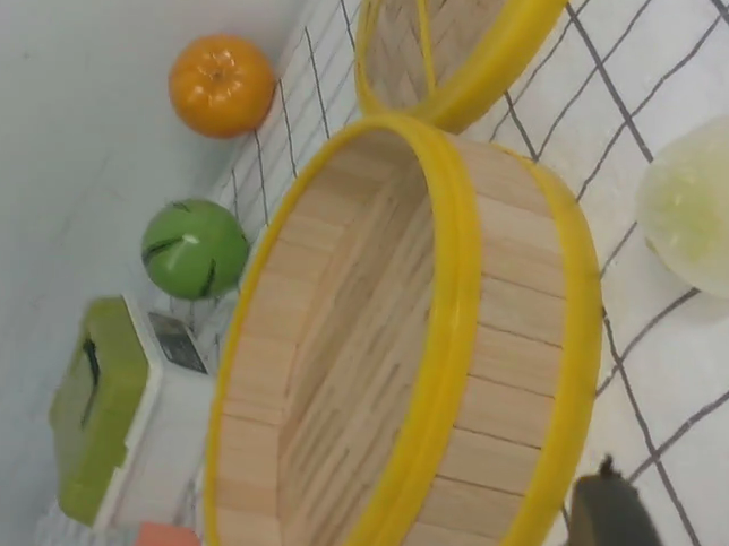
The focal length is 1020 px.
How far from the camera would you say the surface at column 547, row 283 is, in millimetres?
Around 360 millimetres.
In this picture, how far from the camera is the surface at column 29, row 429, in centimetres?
The camera is 106.0 centimetres from the surface at column 29, row 429.
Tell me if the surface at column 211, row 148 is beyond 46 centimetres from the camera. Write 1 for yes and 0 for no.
1
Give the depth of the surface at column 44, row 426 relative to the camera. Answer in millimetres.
That's 1064 millimetres.
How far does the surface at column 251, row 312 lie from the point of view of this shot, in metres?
It's about 0.527 metres away.
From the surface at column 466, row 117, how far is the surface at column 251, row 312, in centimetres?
Somewhere around 14.8 centimetres.
